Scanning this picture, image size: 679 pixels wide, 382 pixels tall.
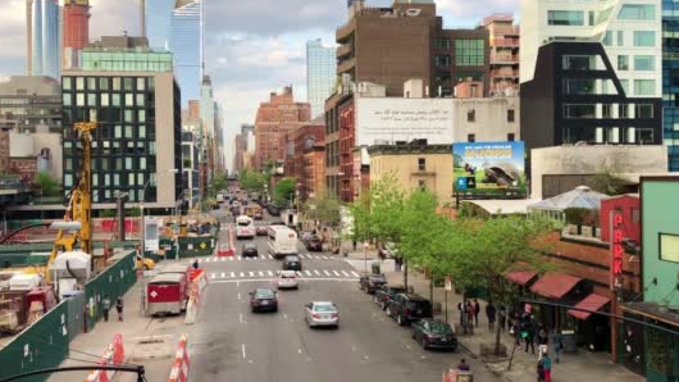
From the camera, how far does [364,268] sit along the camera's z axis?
7483cm

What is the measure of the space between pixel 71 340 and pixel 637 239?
27127 millimetres

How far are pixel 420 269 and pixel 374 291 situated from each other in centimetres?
669

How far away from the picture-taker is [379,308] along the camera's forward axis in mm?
49977

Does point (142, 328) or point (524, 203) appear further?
point (524, 203)

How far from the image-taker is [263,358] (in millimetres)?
34617

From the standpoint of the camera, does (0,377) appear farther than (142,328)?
No

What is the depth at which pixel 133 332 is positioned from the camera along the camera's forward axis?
138 feet

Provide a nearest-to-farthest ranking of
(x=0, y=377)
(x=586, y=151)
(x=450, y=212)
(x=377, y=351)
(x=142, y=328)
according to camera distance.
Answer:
(x=0, y=377)
(x=377, y=351)
(x=142, y=328)
(x=450, y=212)
(x=586, y=151)

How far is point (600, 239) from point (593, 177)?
35.8 m

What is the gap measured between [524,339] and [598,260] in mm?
5215

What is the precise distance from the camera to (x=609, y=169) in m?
78.3

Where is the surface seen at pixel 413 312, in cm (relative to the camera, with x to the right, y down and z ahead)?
(402, 661, 4265)

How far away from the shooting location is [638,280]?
31.8 metres

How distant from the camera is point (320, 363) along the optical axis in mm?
33614

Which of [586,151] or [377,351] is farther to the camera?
[586,151]

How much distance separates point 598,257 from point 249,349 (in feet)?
55.2

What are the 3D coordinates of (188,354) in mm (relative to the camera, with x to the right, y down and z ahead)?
(-6810, 7393, 35475)

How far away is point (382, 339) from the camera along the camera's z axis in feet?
129

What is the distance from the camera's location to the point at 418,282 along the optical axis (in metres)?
63.3

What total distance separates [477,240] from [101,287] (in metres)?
24.2

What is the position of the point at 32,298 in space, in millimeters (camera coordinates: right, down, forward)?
(-16223, 5659, 41573)

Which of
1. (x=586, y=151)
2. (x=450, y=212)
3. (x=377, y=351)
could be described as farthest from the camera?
(x=586, y=151)
